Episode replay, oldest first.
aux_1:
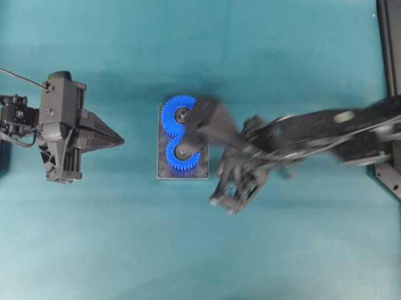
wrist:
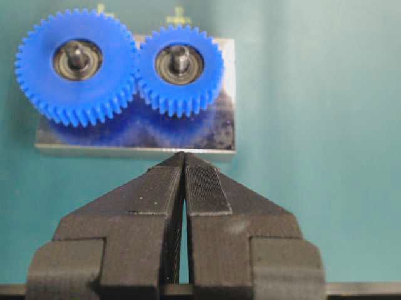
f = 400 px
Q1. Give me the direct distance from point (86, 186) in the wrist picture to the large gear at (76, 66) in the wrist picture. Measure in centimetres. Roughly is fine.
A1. 8 cm

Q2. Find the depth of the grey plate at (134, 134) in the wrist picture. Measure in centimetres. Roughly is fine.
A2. 27 cm

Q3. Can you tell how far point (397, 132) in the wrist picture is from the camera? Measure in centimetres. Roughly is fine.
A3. 30 cm

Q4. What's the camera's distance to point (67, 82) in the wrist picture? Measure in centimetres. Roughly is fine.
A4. 24 cm

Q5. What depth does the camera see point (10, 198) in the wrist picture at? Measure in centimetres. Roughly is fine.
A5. 27 cm

